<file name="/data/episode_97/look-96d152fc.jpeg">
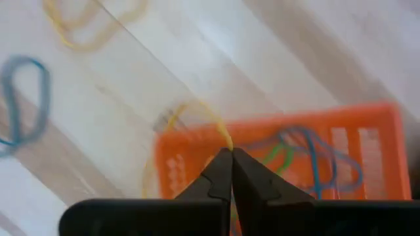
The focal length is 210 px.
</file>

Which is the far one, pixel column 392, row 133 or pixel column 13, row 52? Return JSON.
{"result": "pixel column 392, row 133"}

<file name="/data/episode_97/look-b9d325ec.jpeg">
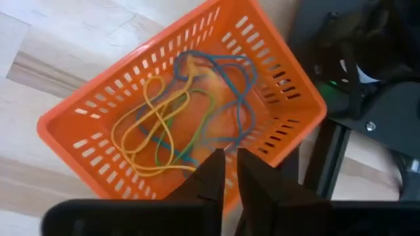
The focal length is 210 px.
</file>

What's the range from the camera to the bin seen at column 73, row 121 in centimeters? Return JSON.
{"result_cm": 12.9}

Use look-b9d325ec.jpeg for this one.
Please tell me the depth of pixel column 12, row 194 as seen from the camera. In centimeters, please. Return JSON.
{"result_cm": 15.7}

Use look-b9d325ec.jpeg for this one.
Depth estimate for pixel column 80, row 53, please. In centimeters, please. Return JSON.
{"result_cm": 16.7}

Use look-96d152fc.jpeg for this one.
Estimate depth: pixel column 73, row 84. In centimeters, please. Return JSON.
{"result_cm": 17.0}

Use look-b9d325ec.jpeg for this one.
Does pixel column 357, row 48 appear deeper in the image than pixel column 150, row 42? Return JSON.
{"result": true}

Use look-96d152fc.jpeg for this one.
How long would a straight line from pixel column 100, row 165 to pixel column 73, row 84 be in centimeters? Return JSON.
{"result_cm": 6.8}

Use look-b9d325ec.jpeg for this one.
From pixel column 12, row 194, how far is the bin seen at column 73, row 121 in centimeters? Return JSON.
{"result_cm": 8.8}

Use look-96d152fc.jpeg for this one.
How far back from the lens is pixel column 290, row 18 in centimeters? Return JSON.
{"result_cm": 18.6}

